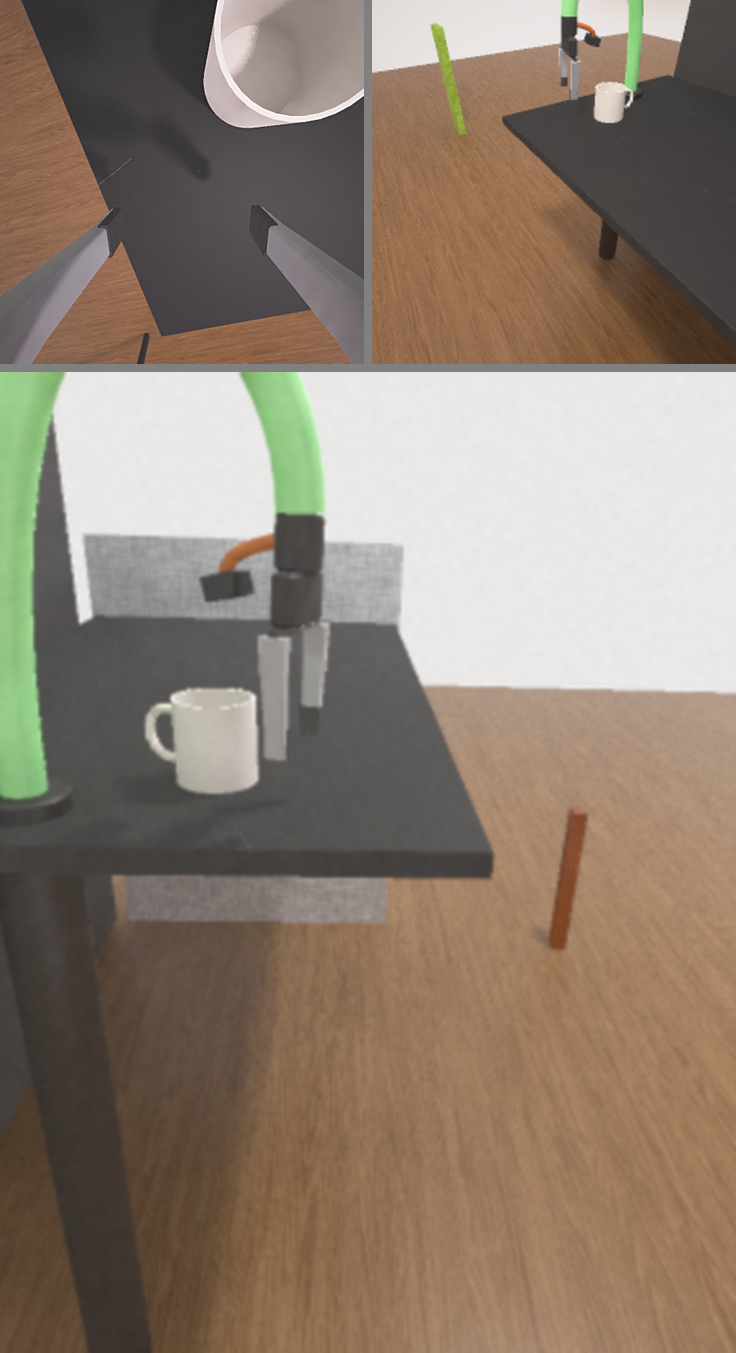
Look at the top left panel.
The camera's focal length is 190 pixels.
How deep is the mug seen at (299,56) relative to the fingertips, in the gripper's pointing direction?
A. 0.182 meters B. 0.307 meters C. 0.108 meters D. 0.064 meters
=> D.
How far is the mug seen at (299,56) displaced sideways from the gripper fingers?
A. 0.100 meters left B. 0.100 meters right
=> B.
For pointing straight at the mug seen at (299,56), is the needed shift up or down in the camera frame?
A. up B. down
=> A.
